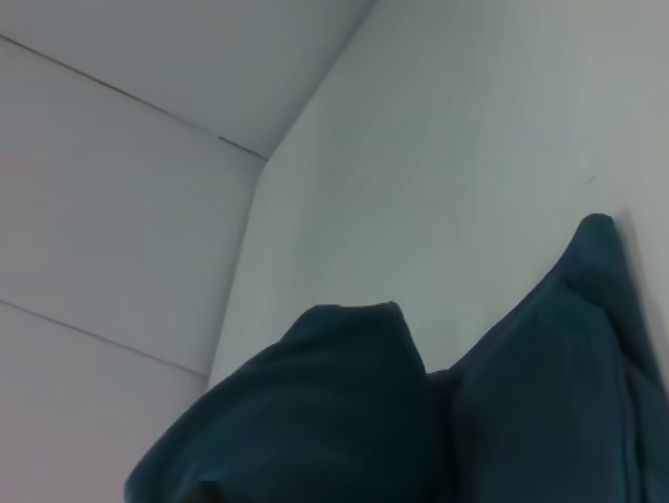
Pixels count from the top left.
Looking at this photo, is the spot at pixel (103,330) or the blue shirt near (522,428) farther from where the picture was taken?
the spot at pixel (103,330)
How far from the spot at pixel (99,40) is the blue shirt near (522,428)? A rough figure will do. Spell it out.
ninety-five centimetres
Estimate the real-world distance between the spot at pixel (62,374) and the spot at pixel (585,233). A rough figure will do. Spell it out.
seventy-six centimetres
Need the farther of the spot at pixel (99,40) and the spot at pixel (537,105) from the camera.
the spot at pixel (99,40)
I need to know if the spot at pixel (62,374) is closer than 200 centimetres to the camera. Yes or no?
yes
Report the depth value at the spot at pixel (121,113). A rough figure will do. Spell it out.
one hundred twenty-seven centimetres
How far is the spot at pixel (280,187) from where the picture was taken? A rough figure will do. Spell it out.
one hundred nineteen centimetres
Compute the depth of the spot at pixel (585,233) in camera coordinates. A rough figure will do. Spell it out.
forty-six centimetres
